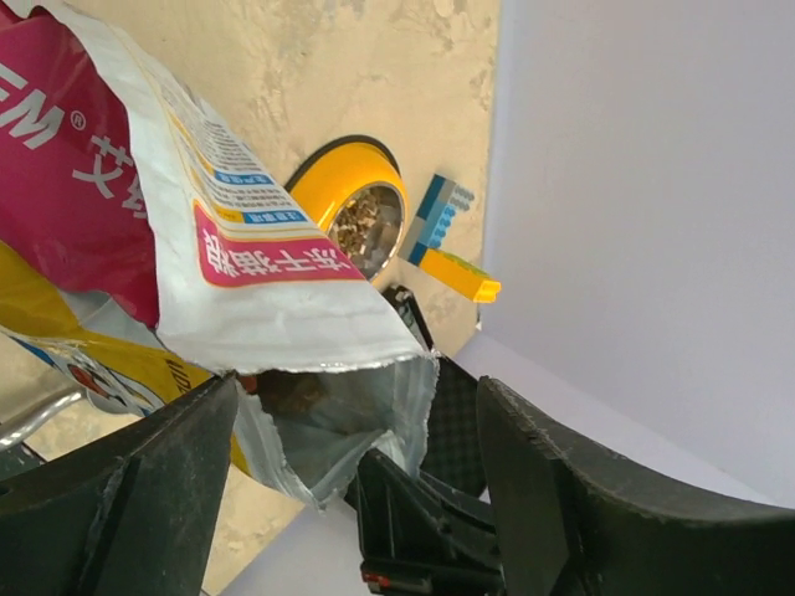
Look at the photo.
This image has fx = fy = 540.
To be in line with the yellow feeder located at (347,173), the fingertips should slide 2.9 cm left.
To be level with the yellow feeder located at (347,173), the gripper must still advance 39.7 cm.
